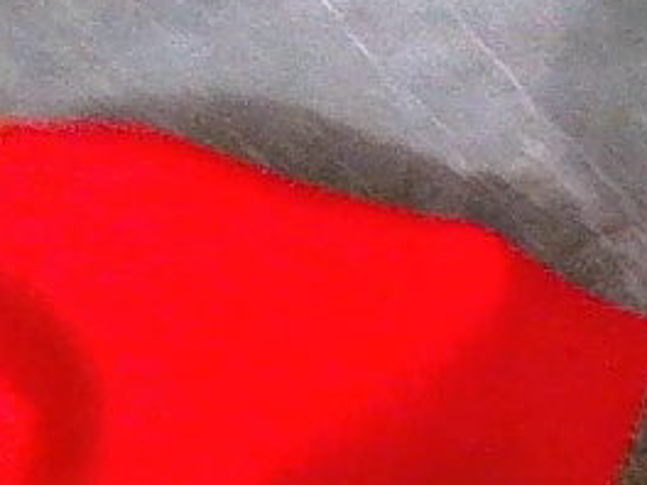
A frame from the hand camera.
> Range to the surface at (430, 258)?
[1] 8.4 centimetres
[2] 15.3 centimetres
[1]
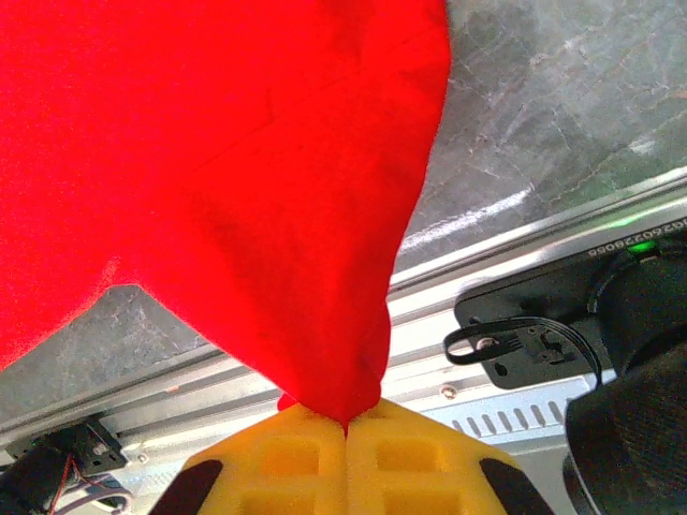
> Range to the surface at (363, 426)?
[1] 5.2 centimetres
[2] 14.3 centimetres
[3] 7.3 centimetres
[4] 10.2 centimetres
[3]
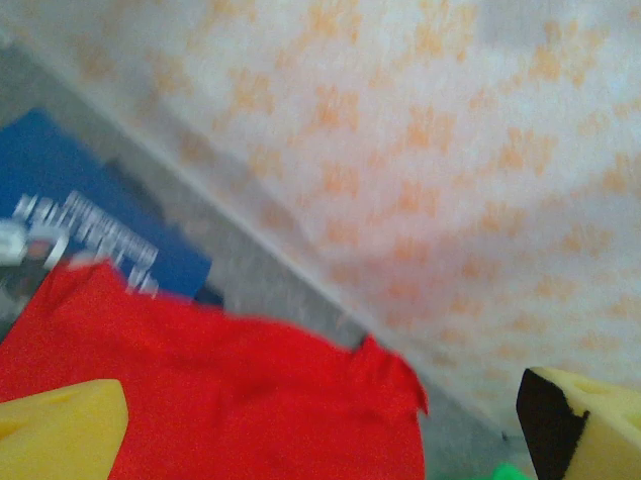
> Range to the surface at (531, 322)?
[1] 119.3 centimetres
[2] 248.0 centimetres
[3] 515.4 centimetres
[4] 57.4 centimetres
[4]
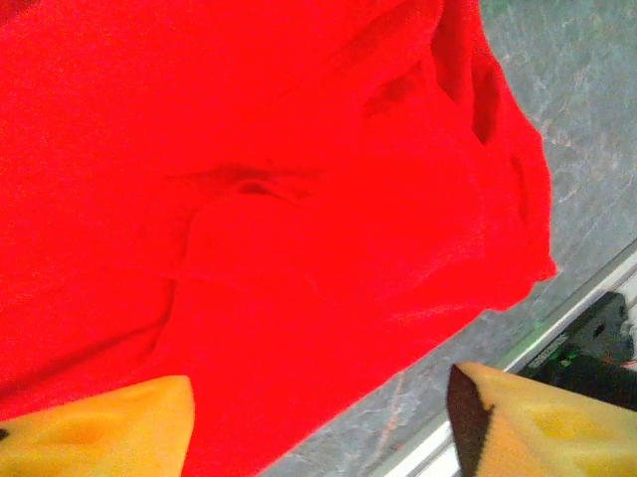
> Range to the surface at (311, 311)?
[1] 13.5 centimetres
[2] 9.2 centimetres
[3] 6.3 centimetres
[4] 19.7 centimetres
[4]
